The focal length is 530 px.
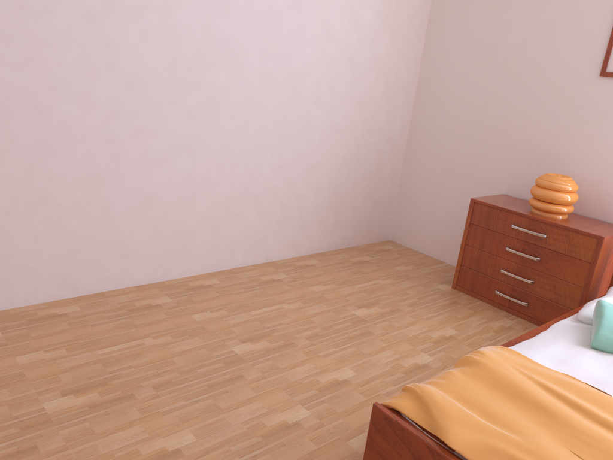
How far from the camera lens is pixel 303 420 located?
202 cm

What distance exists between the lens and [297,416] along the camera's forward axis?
204 cm

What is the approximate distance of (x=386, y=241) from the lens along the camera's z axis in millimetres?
4388

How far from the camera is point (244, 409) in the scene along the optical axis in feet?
6.70

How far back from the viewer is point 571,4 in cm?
318

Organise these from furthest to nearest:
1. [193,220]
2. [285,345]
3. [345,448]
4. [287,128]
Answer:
1. [287,128]
2. [193,220]
3. [285,345]
4. [345,448]

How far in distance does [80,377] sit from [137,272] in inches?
36.3

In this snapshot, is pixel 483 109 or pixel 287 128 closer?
pixel 287 128

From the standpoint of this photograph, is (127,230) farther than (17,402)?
Yes

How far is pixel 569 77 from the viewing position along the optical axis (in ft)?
10.6

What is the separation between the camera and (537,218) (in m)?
3.05

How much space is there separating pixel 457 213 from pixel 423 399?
8.06 ft

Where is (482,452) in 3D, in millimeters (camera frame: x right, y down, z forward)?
(489, 619, 1478)

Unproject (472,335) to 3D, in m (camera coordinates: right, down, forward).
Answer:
(0.91, 0.57, 2.90)

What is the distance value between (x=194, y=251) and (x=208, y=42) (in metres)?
1.19

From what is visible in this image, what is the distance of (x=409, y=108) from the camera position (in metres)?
4.09

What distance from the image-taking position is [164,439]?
72.1 inches

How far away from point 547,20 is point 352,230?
1.91 meters

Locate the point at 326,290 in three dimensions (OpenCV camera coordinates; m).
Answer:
(0.12, 0.37, 3.25)

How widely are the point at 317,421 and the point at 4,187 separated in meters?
1.72

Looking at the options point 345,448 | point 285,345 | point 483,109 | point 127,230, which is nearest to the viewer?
point 345,448

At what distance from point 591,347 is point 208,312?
5.88 ft

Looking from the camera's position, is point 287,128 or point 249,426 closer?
point 249,426
